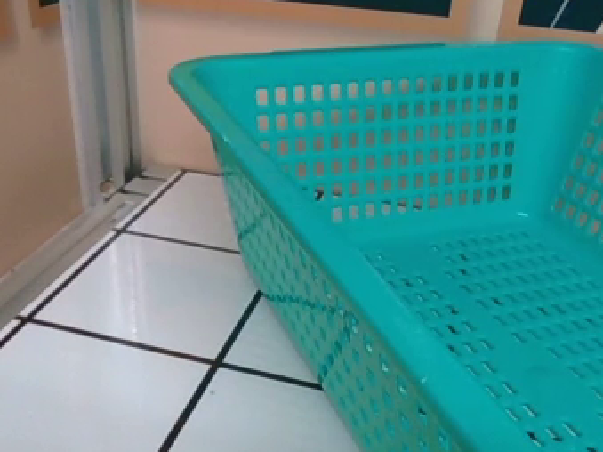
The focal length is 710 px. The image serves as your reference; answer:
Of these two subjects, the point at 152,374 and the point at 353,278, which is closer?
the point at 353,278

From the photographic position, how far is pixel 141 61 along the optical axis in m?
0.525

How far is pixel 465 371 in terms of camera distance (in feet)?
0.505

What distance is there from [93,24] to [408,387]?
413mm

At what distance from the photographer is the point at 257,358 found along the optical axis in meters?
0.318

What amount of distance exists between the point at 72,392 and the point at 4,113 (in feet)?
0.681

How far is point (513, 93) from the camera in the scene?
1.432 feet

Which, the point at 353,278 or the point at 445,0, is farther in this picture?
the point at 445,0

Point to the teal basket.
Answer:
(552,322)

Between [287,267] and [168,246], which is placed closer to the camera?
[287,267]

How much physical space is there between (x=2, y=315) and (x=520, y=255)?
289 millimetres

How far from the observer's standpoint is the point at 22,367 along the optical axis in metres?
0.306

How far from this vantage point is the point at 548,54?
1.421 feet

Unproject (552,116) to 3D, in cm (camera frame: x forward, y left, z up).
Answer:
(44.0, -15.0, 6.4)

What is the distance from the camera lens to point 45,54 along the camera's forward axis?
466mm

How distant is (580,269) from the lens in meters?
0.407

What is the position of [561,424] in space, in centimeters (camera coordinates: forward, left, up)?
(28.7, -10.7, -8.2)

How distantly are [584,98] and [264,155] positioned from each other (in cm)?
25.2
